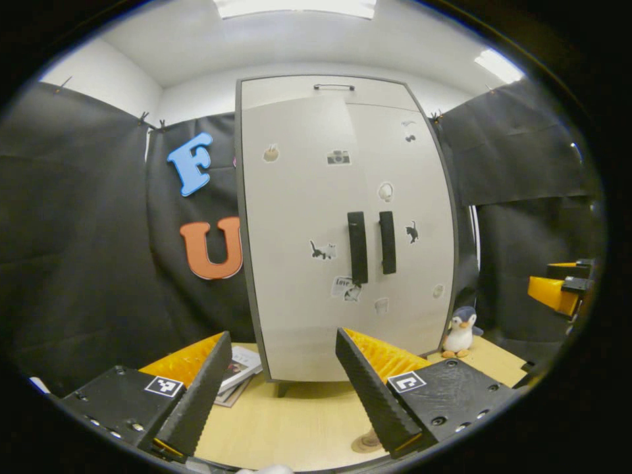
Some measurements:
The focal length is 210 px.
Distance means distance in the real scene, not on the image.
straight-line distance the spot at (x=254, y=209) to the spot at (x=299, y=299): 0.222m
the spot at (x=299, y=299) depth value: 0.395m
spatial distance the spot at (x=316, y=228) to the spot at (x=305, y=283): 0.121m
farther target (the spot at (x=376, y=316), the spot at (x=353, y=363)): the spot at (x=376, y=316)
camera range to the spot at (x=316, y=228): 0.389m
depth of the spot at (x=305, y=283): 0.393m
